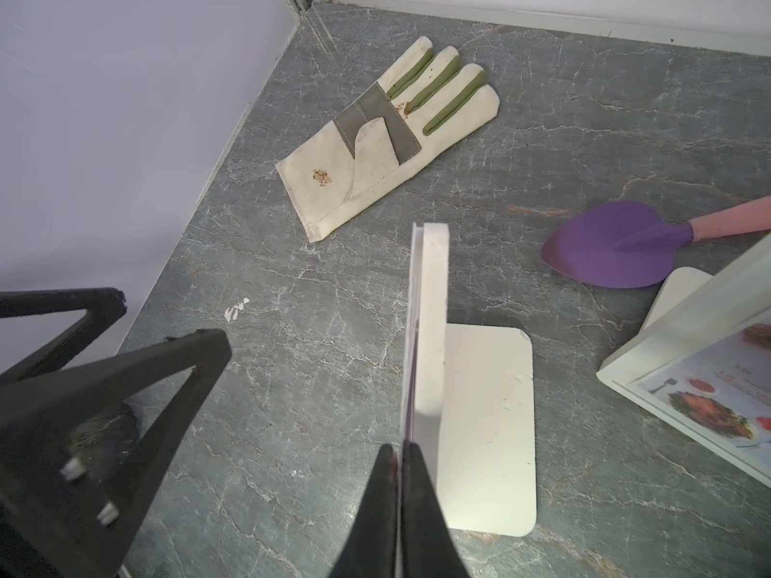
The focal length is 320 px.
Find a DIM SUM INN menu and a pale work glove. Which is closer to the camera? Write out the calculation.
DIM SUM INN menu: pixel (764, 392), depth ≈ 15.9 cm
Pale work glove: pixel (430, 101), depth ≈ 36.2 cm
Compare the depths: 15.9 < 36.2
Closer to the camera: DIM SUM INN menu
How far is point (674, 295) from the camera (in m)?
0.248
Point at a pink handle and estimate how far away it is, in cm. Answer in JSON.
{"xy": [764, 213], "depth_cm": 23.2}
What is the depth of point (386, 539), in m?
0.062
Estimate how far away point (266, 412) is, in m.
0.346
